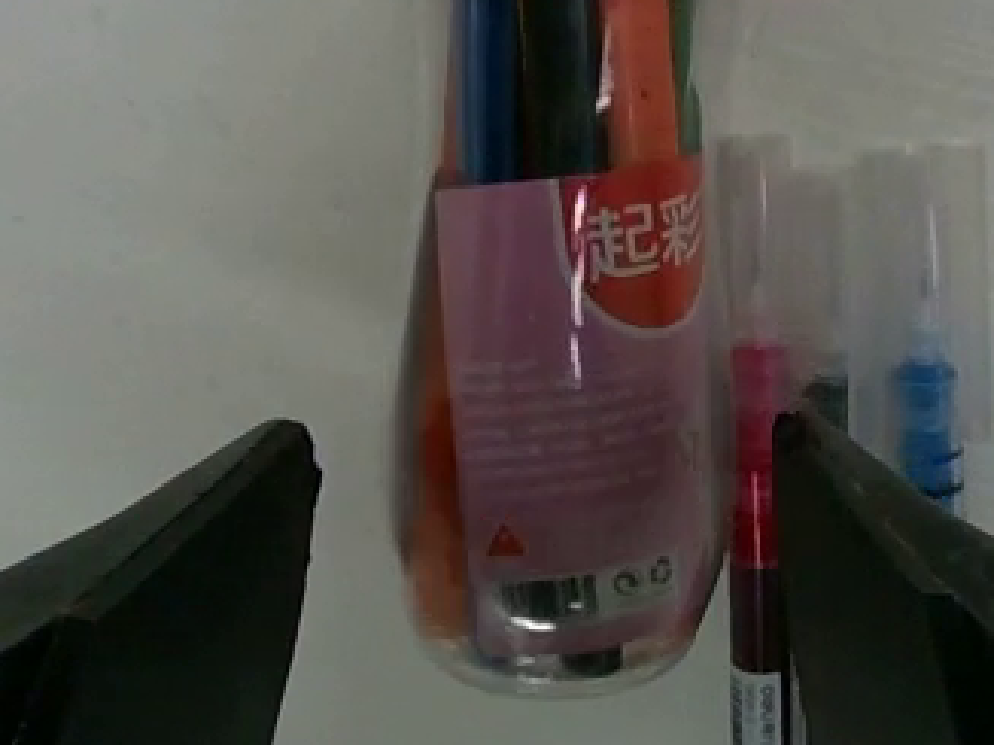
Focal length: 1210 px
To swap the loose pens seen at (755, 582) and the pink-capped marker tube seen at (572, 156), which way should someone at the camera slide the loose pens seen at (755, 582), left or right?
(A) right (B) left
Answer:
B
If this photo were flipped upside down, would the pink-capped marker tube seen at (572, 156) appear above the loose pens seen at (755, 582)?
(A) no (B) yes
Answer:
A
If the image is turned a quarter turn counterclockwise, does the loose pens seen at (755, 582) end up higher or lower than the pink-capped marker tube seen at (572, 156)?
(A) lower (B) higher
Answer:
B
